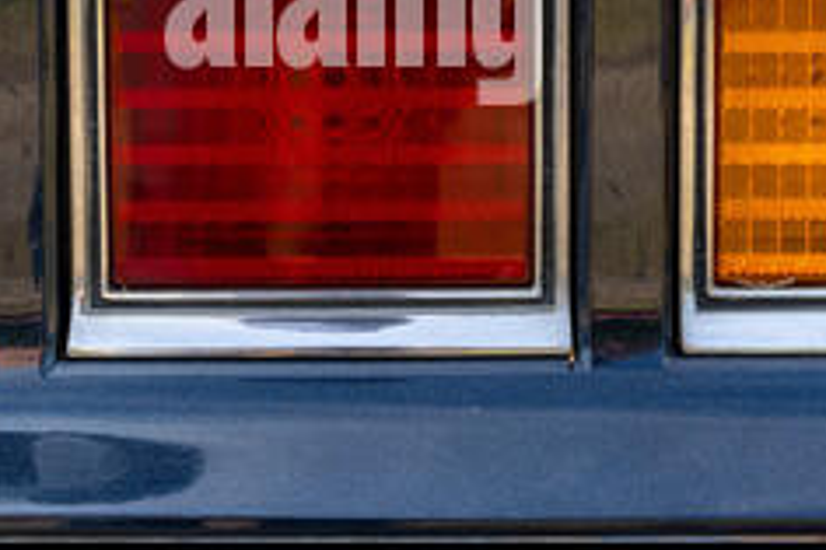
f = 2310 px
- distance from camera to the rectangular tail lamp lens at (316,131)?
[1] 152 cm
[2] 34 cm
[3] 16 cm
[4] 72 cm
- 4
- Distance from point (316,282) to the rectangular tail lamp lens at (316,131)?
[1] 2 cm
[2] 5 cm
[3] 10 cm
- 2
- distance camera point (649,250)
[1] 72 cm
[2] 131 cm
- 1
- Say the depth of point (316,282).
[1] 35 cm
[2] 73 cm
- 2
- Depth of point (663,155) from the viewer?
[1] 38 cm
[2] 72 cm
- 2
